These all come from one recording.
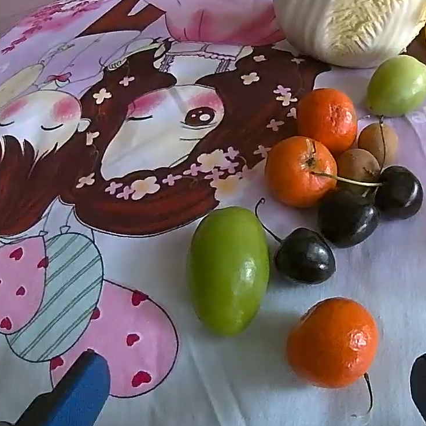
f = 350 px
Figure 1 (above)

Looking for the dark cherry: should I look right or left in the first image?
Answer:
Right.
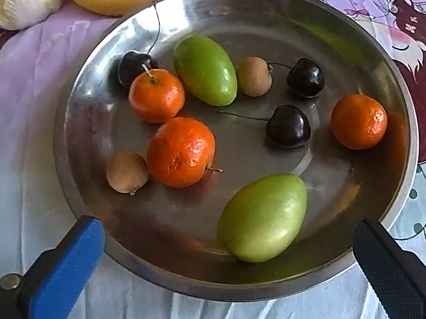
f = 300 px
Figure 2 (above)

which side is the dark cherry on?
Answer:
Left.
